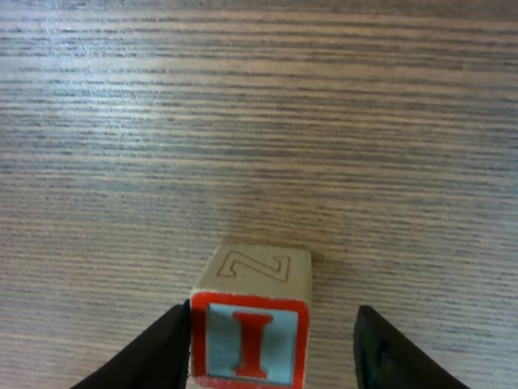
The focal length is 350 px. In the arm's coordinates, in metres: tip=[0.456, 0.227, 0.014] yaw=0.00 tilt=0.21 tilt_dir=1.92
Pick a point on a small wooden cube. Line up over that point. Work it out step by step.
Small wooden cube: pixel (250, 298)
Where the gripper would land: (272, 322)
Error right in the picture ≈ -0.004 m
Error up in the picture ≈ 0.012 m
Picture right, in the arm's axes = (cos(yaw), sin(yaw)) = (cos(0.00), sin(0.00)) = (1.000, 0.000)
Picture up, in the arm's axes = (-sin(yaw), cos(yaw)) = (0.000, 1.000)
Move = error right * picture right + error up * picture up = -0.004 * (1.000, 0.000) + 0.012 * (0.000, 1.000) = (-0.004, 0.012) m
Target = tip + move = (0.456, 0.227) + (-0.004, 0.012) = (0.452, 0.239) m
Distance to move = sqrt((-0.004)^2 + 0.012^2) = 0.013 m
Lined up already (within 0.02 m)? 0.013 < 0.02, so yes
